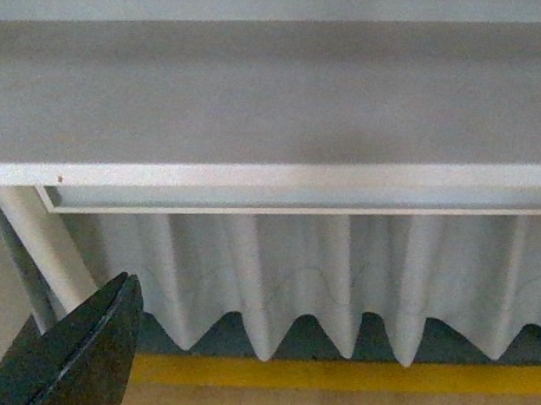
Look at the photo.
From this vantage point, how far off is the spot at <250, 343>? (Unit: meters) Digits only. 0.881
Next, the distance between the spot at <461, 244> and the spot at <300, 266>. (Unit: meters) Digits only. 0.254
distance camera the spot at <519, 294>
(Unit: meters) Digits only. 0.799
From this vantage point, how far off is the spot at <45, 402>? (Unit: meters) Digits only. 0.074
What depth does the camera see the spot at <300, 266> at? (Unit: meters) Digits only. 0.870
the depth at the spot at <283, 260>? (Unit: meters) Digits only. 0.863
Range to the spot at <282, 339>? (Unit: meters) Digits only. 0.864
